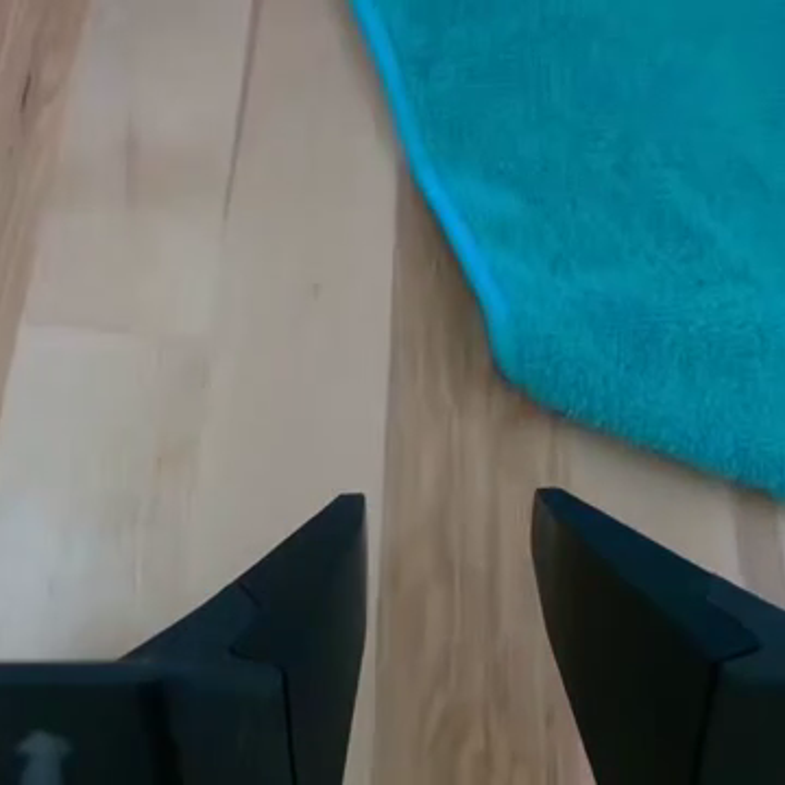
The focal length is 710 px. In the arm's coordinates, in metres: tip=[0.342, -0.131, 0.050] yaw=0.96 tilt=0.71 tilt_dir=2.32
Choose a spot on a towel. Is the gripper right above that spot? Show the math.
Towel: at (725, 243)
Where the gripper would land: (382, 565)
Gap right in the image: about 0.097 m
Gap up in the image: about 0.090 m
Image right, in the arm's axes = (cos(yaw), sin(yaw)) = (cos(0.96), sin(0.96)) = (0.574, 0.819)
Image up, in the arm's axes = (-sin(yaw), cos(yaw)) = (-0.819, 0.574)
Move = gap right * image right + gap up * image up = 0.097 * (0.574, 0.819) + 0.090 * (-0.819, 0.574) = (-0.018, 0.131) m
New position = tip + move = (0.342, -0.131) + (-0.018, 0.131) = (0.324, 0.000) m
Length of the move = sqrt((-0.018)^2 + 0.131^2) = 0.132 m
Lined up (within 0.02 m)? 0.132 >= 0.02, so no
